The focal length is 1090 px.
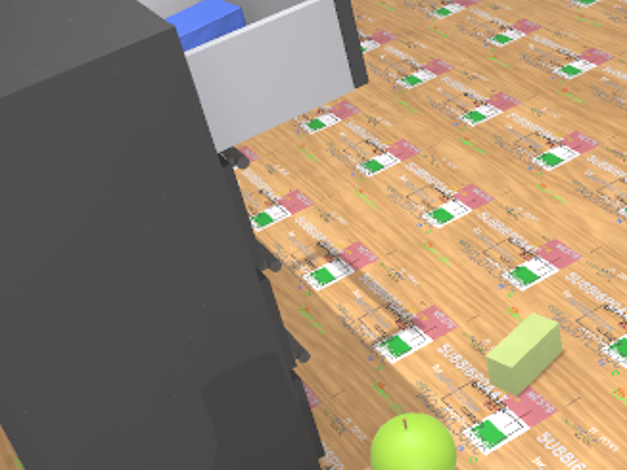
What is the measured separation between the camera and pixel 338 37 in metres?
0.776

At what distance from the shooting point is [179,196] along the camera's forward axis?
751 mm

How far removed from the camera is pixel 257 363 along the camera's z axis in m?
0.843

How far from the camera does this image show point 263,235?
126.6 centimetres

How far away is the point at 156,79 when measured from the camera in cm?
70.8
